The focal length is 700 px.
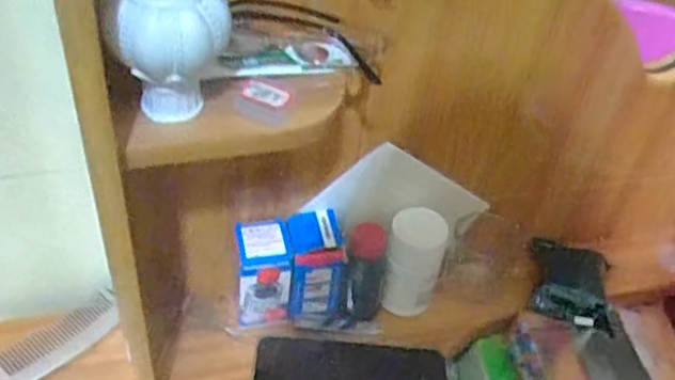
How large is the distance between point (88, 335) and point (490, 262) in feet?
1.210

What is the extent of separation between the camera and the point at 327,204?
1.919 ft

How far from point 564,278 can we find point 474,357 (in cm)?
12.8

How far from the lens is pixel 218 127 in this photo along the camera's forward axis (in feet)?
1.266

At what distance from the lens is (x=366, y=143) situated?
55.8 centimetres

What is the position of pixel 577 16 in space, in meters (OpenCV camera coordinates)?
(0.199, -0.144, 0.578)

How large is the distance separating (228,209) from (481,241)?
243 millimetres

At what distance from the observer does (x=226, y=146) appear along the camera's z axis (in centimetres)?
38.8

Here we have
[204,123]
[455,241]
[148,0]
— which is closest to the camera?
[148,0]

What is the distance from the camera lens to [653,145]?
0.704 metres

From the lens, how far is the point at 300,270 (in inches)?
22.28

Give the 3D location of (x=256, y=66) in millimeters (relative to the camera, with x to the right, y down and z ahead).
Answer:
(-48, -74, 418)

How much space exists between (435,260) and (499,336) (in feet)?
0.407

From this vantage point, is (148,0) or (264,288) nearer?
(148,0)

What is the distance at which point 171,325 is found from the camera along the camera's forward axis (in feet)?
1.948

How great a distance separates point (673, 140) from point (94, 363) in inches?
22.89

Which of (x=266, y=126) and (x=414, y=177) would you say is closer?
(x=266, y=126)

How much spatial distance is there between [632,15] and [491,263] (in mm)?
552

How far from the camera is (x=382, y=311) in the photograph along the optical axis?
2.044 ft

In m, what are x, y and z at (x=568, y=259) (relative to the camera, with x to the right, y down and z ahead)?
(0.225, 0.068, 0.675)

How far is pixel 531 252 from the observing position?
2.200 ft

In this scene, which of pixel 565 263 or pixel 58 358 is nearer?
pixel 58 358

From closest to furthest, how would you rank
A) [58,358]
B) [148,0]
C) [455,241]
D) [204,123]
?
[148,0] → [204,123] → [58,358] → [455,241]
